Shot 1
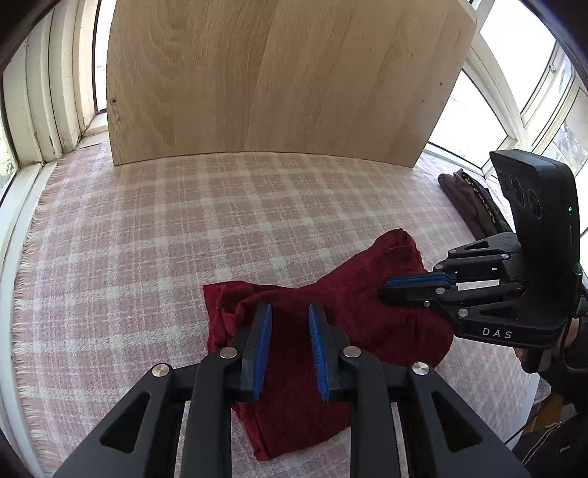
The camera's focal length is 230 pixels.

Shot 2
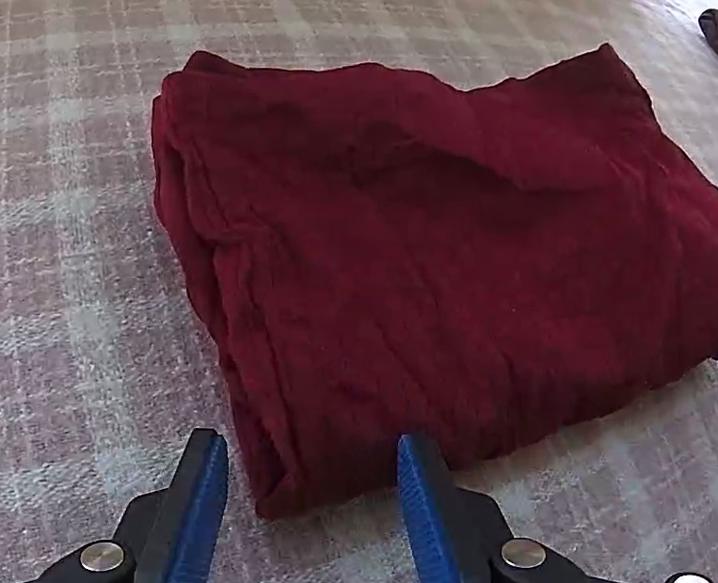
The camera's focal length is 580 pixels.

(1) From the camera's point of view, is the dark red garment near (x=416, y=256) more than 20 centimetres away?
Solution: no
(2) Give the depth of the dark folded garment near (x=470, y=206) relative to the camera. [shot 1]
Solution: around 37.0 centimetres
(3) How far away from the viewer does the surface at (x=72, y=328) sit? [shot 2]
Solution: around 13.6 centimetres
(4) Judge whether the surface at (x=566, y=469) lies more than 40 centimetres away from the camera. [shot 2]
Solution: no
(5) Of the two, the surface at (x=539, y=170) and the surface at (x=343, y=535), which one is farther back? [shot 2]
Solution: the surface at (x=539, y=170)
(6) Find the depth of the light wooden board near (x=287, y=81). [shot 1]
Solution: around 21.4 centimetres
